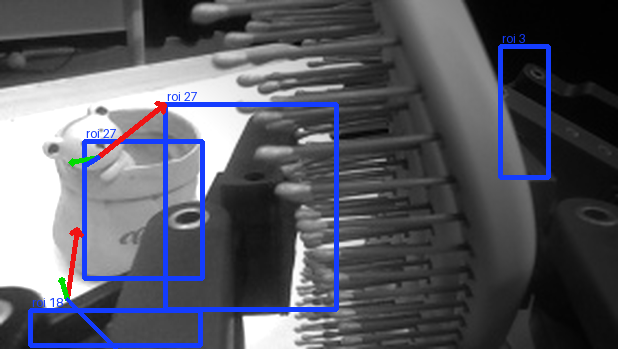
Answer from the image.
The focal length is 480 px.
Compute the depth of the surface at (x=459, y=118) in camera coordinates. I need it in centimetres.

6.1 cm

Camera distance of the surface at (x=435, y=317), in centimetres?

7.6 cm

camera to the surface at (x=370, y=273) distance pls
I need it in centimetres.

7.6 cm

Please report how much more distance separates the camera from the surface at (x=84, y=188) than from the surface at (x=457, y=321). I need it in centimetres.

17.9 cm

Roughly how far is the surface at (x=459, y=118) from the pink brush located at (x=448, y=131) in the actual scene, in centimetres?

0.2 cm

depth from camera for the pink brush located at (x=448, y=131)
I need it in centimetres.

6.2 cm

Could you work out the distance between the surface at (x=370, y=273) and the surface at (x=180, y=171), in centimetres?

21.4 cm

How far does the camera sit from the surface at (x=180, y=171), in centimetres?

27.3 cm

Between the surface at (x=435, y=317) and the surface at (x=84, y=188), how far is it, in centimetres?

22.5 cm

